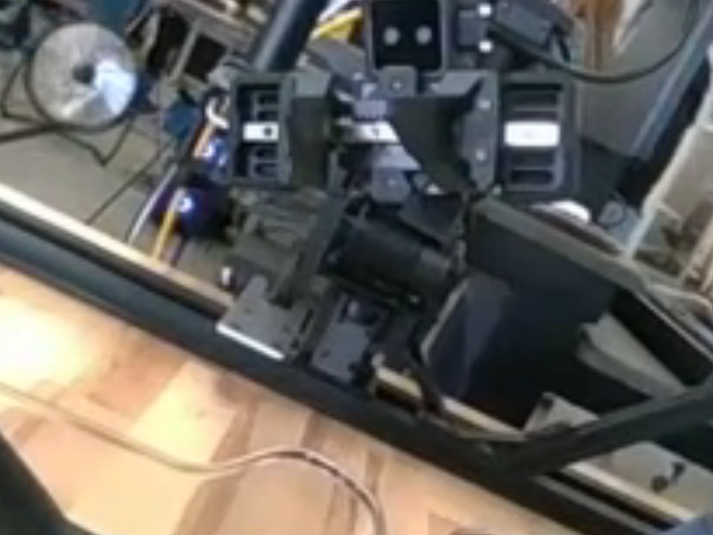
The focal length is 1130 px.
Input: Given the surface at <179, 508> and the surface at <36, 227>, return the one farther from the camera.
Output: the surface at <36, 227>
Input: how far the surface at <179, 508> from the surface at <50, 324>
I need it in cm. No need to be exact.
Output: 20 cm
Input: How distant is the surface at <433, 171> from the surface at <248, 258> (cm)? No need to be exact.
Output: 20 cm
